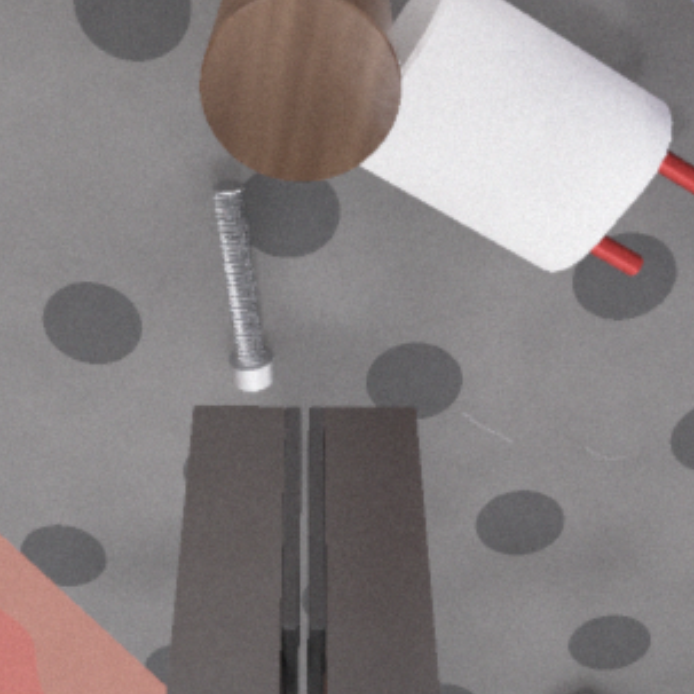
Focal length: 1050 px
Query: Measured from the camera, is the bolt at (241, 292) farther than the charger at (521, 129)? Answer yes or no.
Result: yes
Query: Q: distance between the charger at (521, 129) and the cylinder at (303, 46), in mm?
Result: 51 mm
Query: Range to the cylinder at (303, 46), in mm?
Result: 128 mm
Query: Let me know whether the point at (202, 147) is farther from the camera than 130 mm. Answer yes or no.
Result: yes
